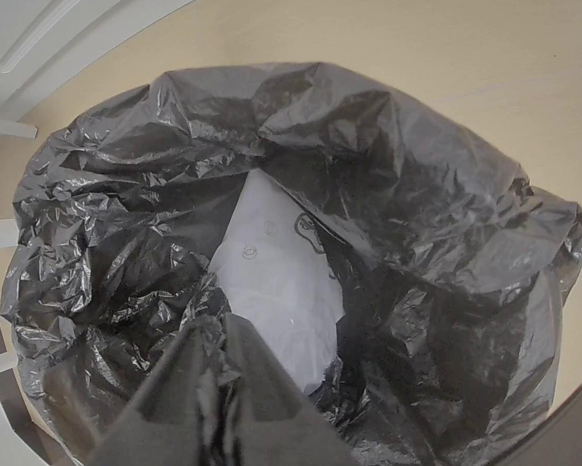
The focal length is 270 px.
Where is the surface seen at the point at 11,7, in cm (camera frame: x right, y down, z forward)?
(-34.3, -28.2, 13.9)

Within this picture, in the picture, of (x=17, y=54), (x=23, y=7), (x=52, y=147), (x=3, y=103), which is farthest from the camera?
(x=3, y=103)

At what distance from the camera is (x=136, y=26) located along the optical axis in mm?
302

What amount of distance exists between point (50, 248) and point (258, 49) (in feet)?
1.076

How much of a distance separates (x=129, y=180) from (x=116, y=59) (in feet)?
1.439

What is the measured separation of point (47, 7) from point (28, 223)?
0.359 metres

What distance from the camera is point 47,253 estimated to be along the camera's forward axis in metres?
0.092

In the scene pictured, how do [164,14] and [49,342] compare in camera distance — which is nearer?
[49,342]

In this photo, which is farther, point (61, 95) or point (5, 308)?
point (61, 95)

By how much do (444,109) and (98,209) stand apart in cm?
33.3

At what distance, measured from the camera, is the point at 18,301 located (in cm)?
8.8

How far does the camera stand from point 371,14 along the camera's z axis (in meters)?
0.262

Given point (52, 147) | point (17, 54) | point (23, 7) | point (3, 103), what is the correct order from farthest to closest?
point (3, 103) > point (17, 54) > point (23, 7) > point (52, 147)

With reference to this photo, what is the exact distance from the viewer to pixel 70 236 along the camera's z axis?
0.306ft

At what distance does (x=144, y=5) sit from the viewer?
26.4 cm

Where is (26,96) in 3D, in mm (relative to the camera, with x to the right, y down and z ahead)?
(-560, -278, 343)

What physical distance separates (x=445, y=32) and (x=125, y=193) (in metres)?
0.364

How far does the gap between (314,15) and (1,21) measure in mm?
444

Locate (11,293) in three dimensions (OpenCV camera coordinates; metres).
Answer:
(-0.132, 0.039, 0.087)

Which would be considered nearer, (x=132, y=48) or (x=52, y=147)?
(x=52, y=147)

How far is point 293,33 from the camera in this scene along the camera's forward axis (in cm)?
28.4

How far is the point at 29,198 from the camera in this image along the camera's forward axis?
0.271 feet

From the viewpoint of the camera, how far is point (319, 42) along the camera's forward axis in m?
0.282
